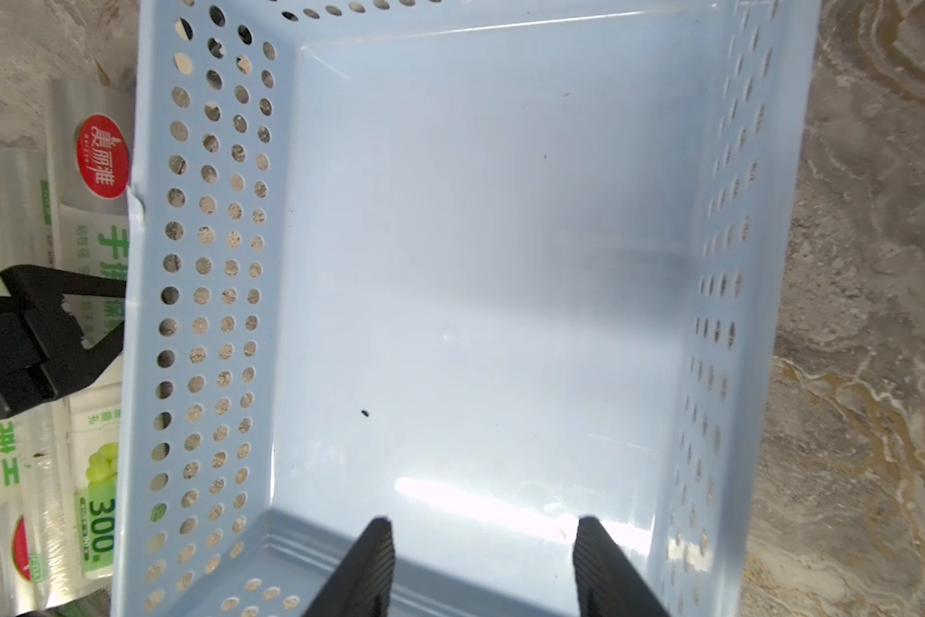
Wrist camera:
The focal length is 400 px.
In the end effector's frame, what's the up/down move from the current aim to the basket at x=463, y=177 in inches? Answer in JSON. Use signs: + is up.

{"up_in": 2.1}

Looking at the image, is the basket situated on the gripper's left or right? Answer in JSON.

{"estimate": "left"}

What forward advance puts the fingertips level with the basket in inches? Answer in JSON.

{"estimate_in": 6.3}

